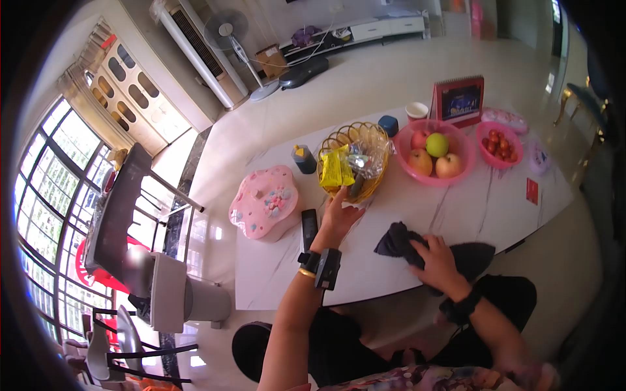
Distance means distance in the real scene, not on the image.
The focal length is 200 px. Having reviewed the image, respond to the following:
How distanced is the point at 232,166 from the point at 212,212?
0.471 metres

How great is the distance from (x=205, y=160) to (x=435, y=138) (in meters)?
2.030

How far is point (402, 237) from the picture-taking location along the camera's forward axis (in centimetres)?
41.1

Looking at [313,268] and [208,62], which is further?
[208,62]

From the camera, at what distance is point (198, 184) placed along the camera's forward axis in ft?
5.169

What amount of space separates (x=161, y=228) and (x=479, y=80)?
7.571 ft

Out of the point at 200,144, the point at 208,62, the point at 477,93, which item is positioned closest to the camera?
the point at 477,93

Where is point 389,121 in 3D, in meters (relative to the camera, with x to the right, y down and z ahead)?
(0.192, -0.206, 0.513)

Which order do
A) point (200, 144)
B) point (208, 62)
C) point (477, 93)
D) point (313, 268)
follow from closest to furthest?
point (313, 268)
point (477, 93)
point (208, 62)
point (200, 144)

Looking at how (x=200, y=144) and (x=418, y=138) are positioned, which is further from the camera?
(x=200, y=144)

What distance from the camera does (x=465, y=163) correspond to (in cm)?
43.3

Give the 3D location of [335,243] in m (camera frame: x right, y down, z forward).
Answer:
(0.029, 0.091, 0.374)

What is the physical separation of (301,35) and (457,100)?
211.8 cm

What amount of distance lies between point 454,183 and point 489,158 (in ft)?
0.496

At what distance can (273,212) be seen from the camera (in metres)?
0.504

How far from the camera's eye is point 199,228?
397.0cm

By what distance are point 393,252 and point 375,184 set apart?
164 millimetres

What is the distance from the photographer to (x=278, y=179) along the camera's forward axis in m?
0.558

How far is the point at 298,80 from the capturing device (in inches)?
70.10

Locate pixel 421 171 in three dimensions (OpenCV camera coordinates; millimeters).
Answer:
(256, -60, 466)

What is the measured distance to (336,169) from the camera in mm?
494

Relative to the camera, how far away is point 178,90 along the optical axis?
153.9 cm

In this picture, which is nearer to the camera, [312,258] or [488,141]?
[312,258]
